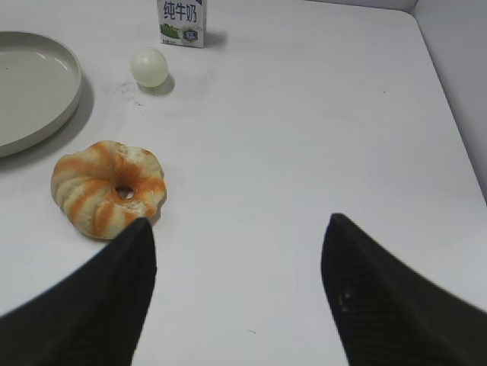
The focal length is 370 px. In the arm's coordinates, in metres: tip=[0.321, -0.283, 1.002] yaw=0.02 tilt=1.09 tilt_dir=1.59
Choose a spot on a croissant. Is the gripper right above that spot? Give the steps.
Croissant: at (109, 188)
Where the gripper would land: below the picture
Offset right in the picture ~ -0.120 m
Offset up in the picture ~ 0.148 m
Picture right, in the arm's axes = (cos(yaw), sin(yaw)) = (cos(0.02), sin(0.02)) = (1.000, 0.020)
Picture up, in the arm's axes = (-sin(yaw), cos(yaw)) = (-0.020, 1.000)
Move = offset right * picture right + offset up * picture up = -0.120 * (1.000, 0.020) + 0.148 * (-0.020, 1.000) = (-0.123, 0.146) m
Target = tip + move = (0.321, -0.283) + (-0.123, 0.146) = (0.198, -0.137) m
Length of the move = sqrt((-0.123)**2 + 0.146**2) = 0.191 m
Lined up (within 0.02 m)? 0.191 >= 0.02, so no
